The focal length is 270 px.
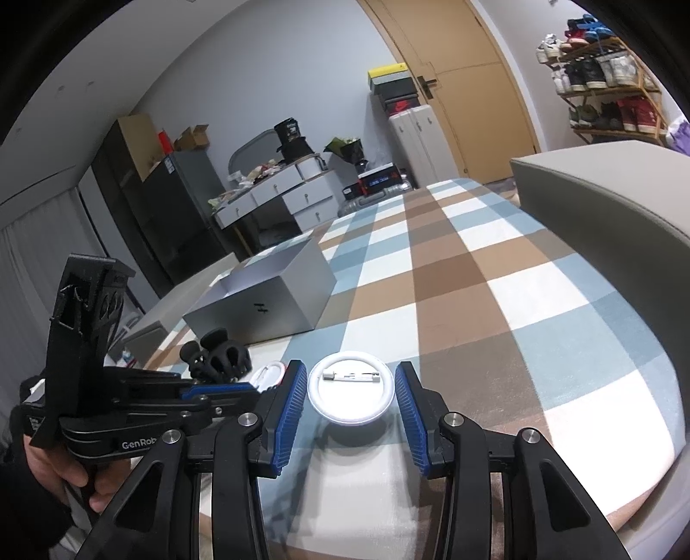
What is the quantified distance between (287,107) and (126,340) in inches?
81.09

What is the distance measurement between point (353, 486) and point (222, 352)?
0.181 m

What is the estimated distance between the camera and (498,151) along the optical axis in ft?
5.651

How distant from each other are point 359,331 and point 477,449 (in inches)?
6.55

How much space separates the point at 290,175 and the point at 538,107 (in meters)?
2.098

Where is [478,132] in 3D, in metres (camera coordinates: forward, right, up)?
(1.671, 1.030, 1.353)

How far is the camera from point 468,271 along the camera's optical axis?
0.741 feet

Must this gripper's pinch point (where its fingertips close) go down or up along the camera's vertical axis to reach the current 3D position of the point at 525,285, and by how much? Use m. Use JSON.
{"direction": "up", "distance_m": 0.047}

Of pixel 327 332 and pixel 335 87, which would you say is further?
pixel 335 87

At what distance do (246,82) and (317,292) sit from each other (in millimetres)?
2474

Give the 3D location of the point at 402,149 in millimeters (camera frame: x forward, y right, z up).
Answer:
(1491, 323, 958)

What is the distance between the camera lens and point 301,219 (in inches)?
71.68

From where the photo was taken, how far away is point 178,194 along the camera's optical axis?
5.683ft

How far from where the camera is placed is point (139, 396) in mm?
139

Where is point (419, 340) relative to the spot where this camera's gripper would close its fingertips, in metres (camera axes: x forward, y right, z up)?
(0.053, 0.046, 0.007)

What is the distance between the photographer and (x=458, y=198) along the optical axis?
42.1 cm

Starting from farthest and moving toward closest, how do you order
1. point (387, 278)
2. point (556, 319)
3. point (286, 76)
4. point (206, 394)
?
point (286, 76) > point (387, 278) > point (206, 394) > point (556, 319)

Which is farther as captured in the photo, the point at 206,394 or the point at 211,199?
the point at 211,199

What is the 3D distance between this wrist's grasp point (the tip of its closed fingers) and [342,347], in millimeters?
86

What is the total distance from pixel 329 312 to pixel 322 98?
2163mm

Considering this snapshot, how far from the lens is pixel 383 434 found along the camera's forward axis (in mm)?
132

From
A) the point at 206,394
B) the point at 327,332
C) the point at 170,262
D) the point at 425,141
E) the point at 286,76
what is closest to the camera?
the point at 206,394

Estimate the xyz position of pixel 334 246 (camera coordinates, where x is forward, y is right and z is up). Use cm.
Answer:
(48.0, -3.2, 9.6)

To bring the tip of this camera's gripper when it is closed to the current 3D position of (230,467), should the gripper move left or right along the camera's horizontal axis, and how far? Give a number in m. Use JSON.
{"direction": "left", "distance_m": 0.033}

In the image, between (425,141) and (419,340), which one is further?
(425,141)

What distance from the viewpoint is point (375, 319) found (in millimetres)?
229

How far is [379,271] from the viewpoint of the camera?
1.004 ft
